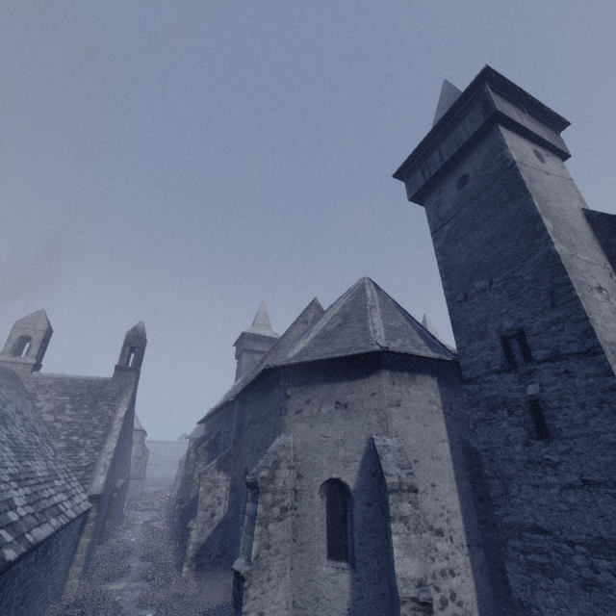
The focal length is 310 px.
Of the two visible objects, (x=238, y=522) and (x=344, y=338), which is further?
(x=238, y=522)

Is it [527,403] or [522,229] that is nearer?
[527,403]

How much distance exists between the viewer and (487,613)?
285 inches

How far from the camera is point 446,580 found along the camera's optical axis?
23.5 ft

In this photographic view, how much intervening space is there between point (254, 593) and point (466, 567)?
5110 mm

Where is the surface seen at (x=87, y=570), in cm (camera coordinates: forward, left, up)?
(1283, 920, -1092)

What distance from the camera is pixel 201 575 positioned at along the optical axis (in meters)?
12.0

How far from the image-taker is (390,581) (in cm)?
667

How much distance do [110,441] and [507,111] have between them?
20905mm

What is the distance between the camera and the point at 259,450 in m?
11.4

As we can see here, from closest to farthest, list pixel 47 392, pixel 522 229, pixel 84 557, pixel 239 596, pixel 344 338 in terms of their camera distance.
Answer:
pixel 239 596 → pixel 522 229 → pixel 344 338 → pixel 84 557 → pixel 47 392

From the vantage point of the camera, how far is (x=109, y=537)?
58.2ft

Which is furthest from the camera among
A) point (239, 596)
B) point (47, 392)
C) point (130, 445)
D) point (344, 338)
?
point (130, 445)

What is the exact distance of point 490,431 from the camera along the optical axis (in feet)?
25.9

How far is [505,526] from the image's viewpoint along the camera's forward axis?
7160 mm

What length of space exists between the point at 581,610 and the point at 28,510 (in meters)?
12.0

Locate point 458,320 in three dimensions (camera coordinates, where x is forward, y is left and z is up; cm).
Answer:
(943, -461, -37)

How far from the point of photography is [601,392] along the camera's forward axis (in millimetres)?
5992

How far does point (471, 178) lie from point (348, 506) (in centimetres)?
1045

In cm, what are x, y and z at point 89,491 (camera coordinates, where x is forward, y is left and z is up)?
(1252, 886, -746)

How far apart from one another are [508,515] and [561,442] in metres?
2.22

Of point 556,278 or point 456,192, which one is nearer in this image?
point 556,278

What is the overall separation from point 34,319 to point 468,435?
2454cm
